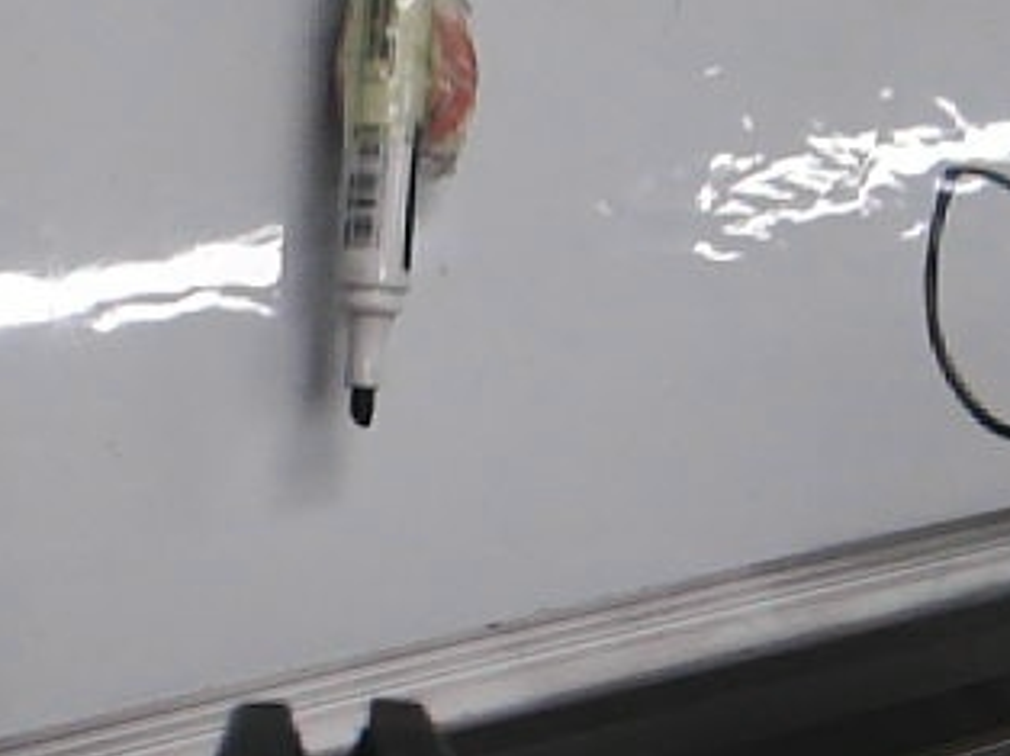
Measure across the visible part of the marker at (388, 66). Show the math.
True size ~ 1.6 cm
Endpoints: (343, 63), (426, 70)
Apparent size = sqrt((426 - 343)**2 + (70 - 63)**2) = 83 px
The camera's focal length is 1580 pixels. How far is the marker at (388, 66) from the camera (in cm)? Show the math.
Distance from the camera = focal length * true size / apparent size = 1580 * 1.6 / 83 = 30.5 cm
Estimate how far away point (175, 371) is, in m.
0.307
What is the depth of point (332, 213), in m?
0.316
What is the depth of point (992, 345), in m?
0.363
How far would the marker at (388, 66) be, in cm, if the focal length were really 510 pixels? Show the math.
Distance from the camera = focal length * true size / apparent size = 510 * 1.6 / 83 = 9.8 cm
